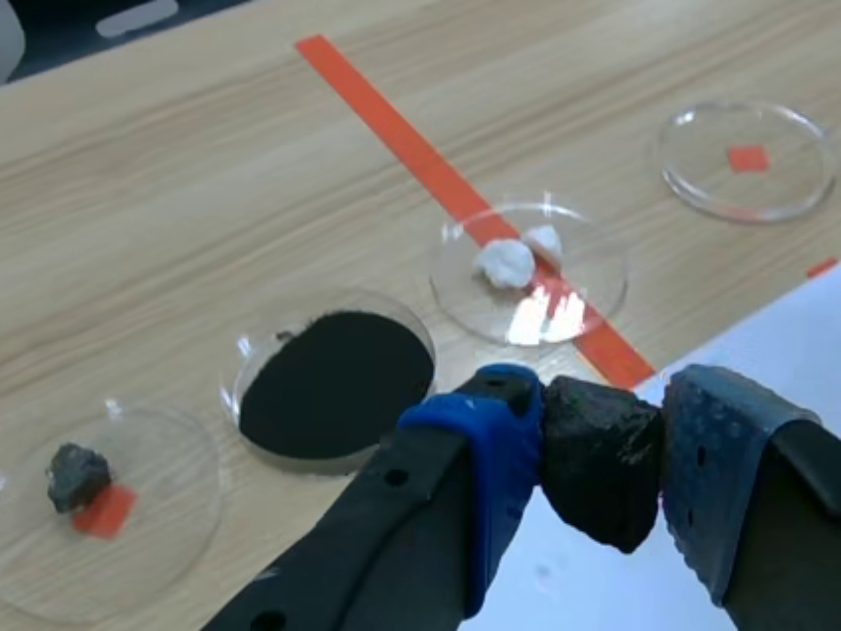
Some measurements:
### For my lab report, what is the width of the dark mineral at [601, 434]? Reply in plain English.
The dark mineral at [601, 434] has a width of 0.9 inches.

